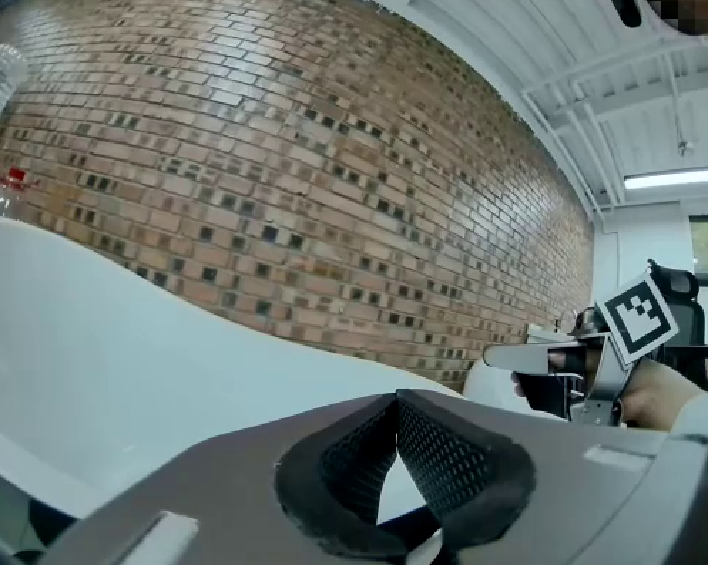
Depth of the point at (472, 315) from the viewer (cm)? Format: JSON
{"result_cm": 99.3}

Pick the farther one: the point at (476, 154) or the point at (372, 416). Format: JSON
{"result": "point at (476, 154)"}

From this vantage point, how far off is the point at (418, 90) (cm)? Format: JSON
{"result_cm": 82.4}

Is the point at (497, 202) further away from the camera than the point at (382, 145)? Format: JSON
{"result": true}

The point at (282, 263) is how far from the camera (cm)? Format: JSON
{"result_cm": 70.3}

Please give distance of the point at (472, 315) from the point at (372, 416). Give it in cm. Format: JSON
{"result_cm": 109.4}

